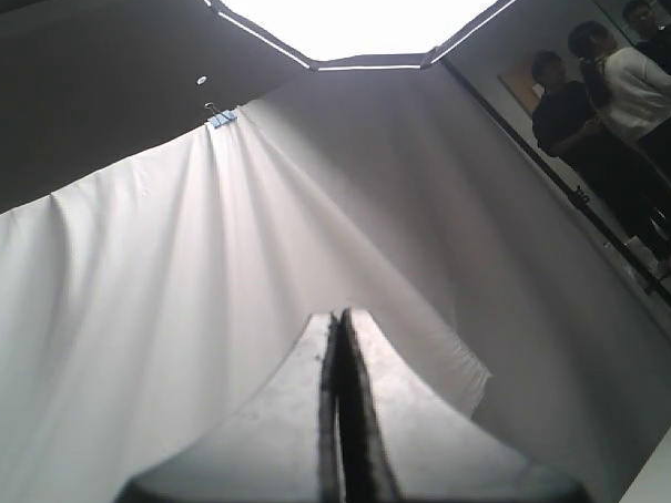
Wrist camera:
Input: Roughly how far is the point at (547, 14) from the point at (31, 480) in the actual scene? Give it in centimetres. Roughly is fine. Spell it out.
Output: three hundred fifty-seven centimetres
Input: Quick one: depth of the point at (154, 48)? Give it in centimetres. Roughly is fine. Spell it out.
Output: two hundred sixty-three centimetres
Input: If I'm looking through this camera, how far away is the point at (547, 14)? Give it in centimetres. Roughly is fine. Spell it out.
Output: three hundred thirty-four centimetres
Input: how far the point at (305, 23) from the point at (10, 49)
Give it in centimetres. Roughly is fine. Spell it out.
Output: two hundred centimetres
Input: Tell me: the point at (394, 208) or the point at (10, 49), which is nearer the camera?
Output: the point at (394, 208)
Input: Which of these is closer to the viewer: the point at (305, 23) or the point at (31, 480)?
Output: the point at (31, 480)
